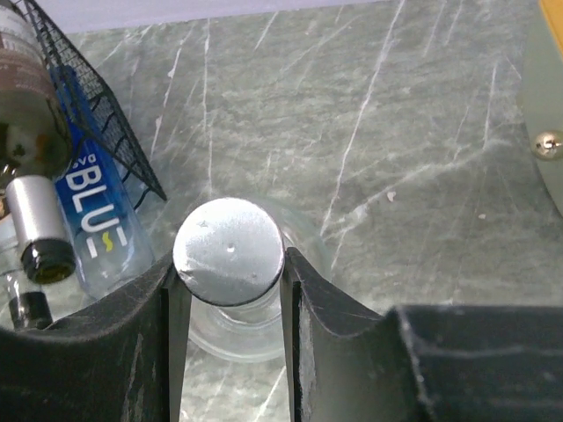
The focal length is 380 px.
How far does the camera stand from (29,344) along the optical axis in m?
0.041

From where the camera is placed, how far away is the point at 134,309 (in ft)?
0.267

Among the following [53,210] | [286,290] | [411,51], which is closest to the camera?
[286,290]

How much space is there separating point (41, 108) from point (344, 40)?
0.328 m

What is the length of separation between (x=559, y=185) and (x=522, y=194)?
0.040 metres

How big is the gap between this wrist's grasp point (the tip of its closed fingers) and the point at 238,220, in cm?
3.8

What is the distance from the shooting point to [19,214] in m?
0.226

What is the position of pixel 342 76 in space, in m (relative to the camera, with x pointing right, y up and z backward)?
(0.066, 0.147, -0.423)

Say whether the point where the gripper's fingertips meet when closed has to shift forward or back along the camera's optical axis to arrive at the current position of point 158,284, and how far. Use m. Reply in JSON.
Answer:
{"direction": "back", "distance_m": 0.048}

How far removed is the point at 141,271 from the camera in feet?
0.995

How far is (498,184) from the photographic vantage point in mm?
349

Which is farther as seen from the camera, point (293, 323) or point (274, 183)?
point (274, 183)

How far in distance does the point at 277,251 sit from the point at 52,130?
8.94 inches

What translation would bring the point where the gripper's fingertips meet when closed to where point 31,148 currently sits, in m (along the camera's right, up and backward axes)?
(-0.154, 0.061, -0.099)

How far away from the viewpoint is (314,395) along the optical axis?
0.211ft

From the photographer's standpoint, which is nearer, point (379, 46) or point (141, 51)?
point (379, 46)

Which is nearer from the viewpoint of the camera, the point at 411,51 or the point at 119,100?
the point at 411,51

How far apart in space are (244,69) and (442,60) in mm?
216

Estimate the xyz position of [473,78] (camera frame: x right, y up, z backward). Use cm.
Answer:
(19.2, 13.3, -39.5)

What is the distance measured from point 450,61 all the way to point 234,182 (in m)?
0.258

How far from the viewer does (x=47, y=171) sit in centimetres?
25.2

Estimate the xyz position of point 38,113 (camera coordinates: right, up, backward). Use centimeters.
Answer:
(-17.1, 6.8, -25.4)

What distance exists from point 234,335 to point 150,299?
10.17 inches

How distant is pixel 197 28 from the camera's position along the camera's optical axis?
1.623ft

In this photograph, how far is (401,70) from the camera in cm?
41.3

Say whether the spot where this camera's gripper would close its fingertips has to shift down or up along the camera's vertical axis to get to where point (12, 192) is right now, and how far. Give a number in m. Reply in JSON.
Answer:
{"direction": "up", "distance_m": 0.030}

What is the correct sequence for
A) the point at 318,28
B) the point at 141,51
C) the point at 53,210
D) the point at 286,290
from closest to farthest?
the point at 286,290 → the point at 53,210 → the point at 318,28 → the point at 141,51
